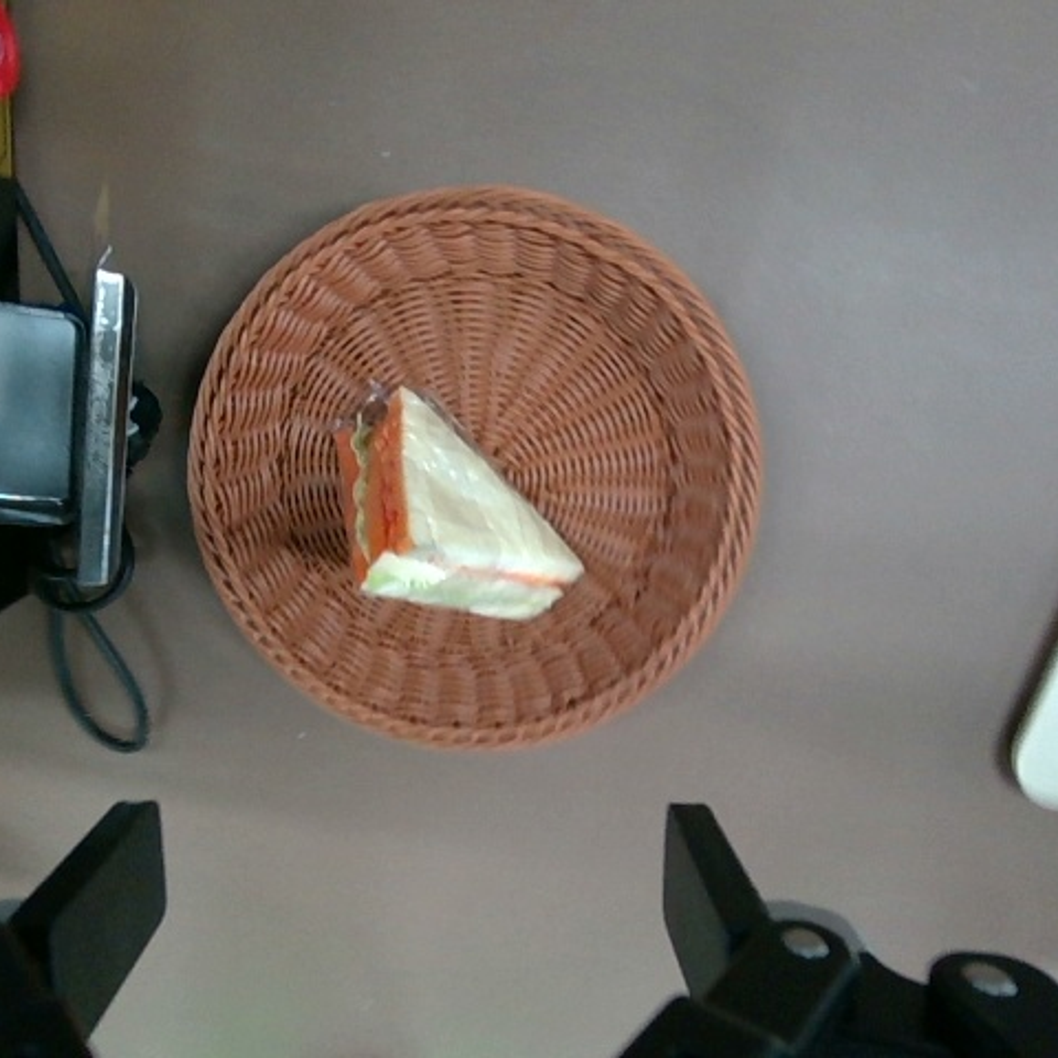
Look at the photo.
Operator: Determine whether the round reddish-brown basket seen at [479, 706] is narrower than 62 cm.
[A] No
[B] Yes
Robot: B
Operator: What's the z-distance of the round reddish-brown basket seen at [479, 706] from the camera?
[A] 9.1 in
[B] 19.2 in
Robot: B
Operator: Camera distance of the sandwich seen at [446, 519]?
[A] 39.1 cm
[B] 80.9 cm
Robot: A
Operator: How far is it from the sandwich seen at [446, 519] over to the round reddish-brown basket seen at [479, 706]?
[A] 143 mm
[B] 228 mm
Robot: A
